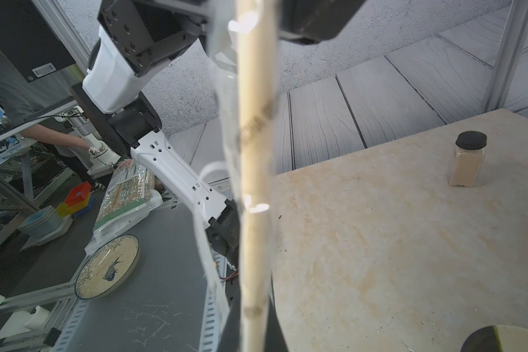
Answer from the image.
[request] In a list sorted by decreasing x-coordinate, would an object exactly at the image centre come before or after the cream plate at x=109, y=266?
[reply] before
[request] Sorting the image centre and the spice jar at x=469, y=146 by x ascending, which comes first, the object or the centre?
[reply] the centre
